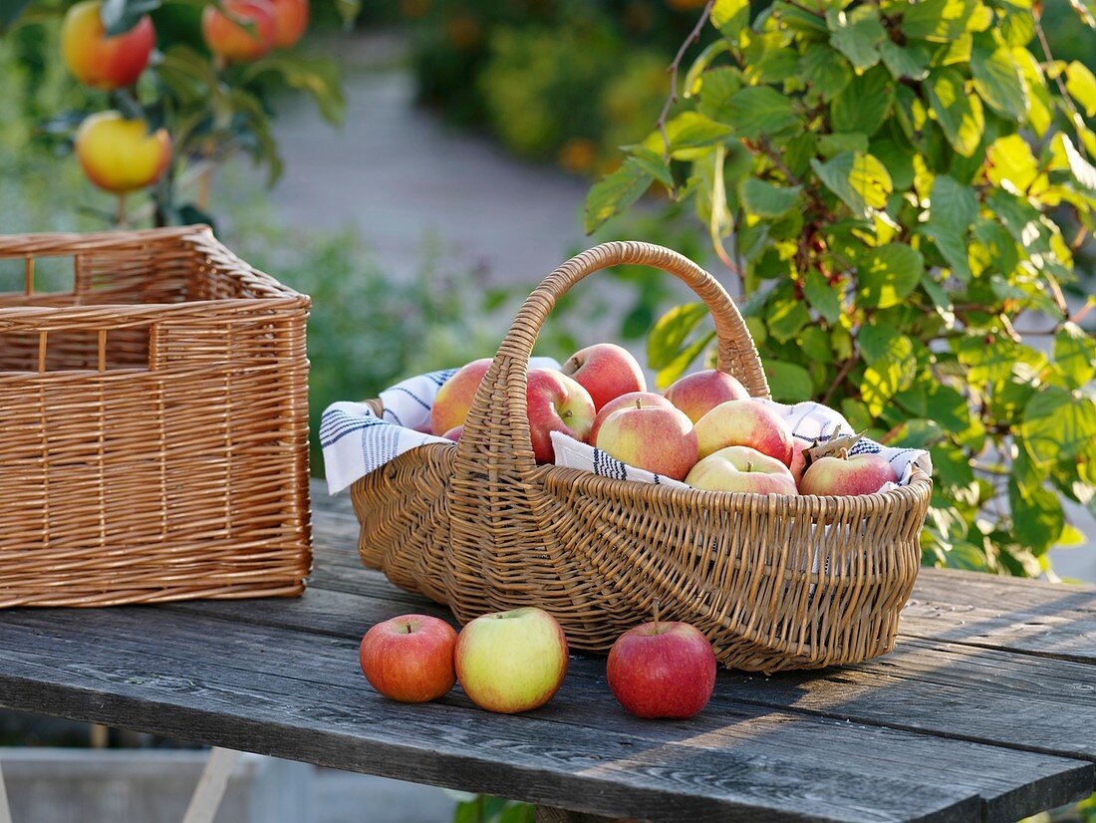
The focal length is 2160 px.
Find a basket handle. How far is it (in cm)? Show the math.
Pixel: (516, 350)
Endpoints: (457, 443), (718, 284)
Size in the image = √((718 − 457)² + (443 − 284)²) = 306 px
Actual size ≈ 21.4 cm
Distance = focal length × actual size ÷ size in the image = 2160 × 21.4 ÷ 306 = 151.1 cm
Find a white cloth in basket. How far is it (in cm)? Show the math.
Pixel: (416, 397)
Endpoints: (320, 431), (930, 458)
Size in the image = √((930 − 320)² + (458 − 431)²) = 611 px
Actual size ≈ 46.4 cm
Distance = focal length × actual size ÷ size in the image = 2160 × 46.4 ÷ 611 = 164.0 cm
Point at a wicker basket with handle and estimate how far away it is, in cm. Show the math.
Pixel: (642, 527)
Endpoints: (361, 479), (909, 584)
Size in the image = √((909 − 361)² + (584 − 479)²) = 558 px
Actual size ≈ 38.8 cm
Distance = focal length × actual size ÷ size in the image = 2160 × 38.8 ÷ 558 = 150.2 cm
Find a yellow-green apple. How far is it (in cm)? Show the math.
Pixel: (512, 660)
Endpoints: (458, 680), (566, 638)
Size in the image = √((566 − 458)² + (680 − 638)²) = 116 px
Actual size ≈ 7.6 cm
Distance = focal length × actual size ÷ size in the image = 2160 × 7.6 ÷ 116 = 141.5 cm
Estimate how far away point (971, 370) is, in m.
1.974
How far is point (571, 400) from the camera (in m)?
1.584
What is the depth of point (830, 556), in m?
1.470
